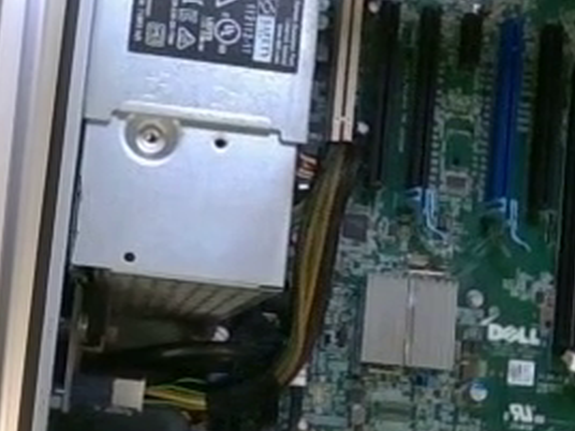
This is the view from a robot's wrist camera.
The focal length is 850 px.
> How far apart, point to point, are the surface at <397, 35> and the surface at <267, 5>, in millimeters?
about 175 mm
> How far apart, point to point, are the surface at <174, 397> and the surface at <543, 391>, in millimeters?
about 194 mm
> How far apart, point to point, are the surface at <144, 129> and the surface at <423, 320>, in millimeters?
about 195 mm
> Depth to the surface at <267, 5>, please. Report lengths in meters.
about 0.259 m
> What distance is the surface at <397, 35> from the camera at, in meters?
about 0.423 m
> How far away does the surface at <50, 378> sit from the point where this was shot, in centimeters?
about 22.3 cm
